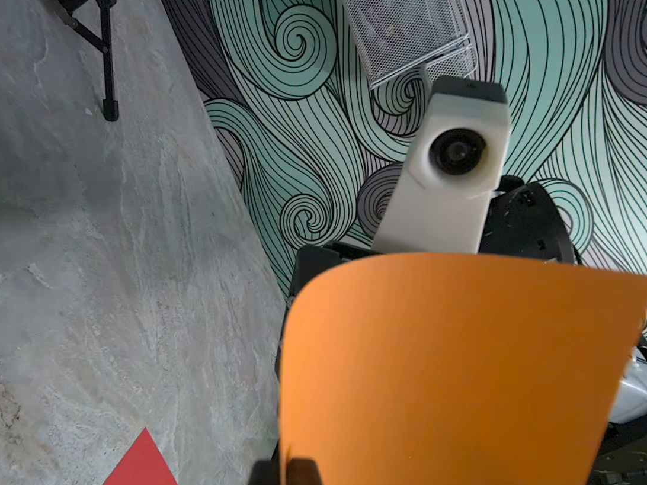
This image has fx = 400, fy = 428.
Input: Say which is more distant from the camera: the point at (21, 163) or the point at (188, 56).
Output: the point at (188, 56)
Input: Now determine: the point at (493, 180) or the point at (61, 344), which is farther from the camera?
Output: the point at (61, 344)
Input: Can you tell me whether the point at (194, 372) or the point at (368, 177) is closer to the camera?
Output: the point at (194, 372)
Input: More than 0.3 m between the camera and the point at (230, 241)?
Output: yes
